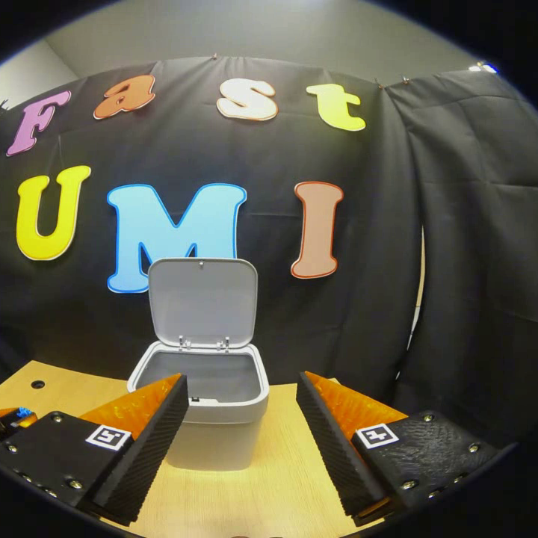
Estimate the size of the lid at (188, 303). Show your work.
Real size: about 18.6 cm
Edges: (150, 303), (255, 303)
Apparent size = 255 - 150 = 105 px
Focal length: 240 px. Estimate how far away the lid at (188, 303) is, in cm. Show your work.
Depth = focal length * real size / apparent size = 240 * 18.6 / 105 = 42.5 cm
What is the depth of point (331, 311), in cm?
66.2
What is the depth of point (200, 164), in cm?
52.8
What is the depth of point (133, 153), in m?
0.499
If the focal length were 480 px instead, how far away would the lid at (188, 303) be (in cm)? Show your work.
Depth = focal length * real size / apparent size = 480 * 18.6 / 105 = 85.0 cm
